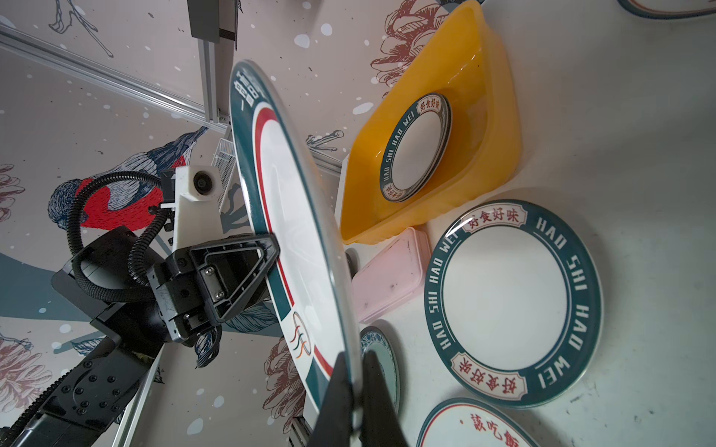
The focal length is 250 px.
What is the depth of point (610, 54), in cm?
22.2
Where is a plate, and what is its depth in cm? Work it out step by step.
Location: (513, 289)
Edges: (425, 311), (601, 295)
Size in pixels = √((601 - 425)² + (311 - 295)²) = 177 px
Physical size ≈ 17.6 cm
Distance = focal length · physical size / size in pixels = 250 · 17.6 / 177 = 24.9 cm
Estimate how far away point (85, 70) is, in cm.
62.9
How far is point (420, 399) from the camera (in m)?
0.316
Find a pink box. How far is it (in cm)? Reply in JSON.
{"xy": [389, 281], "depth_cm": 38.7}
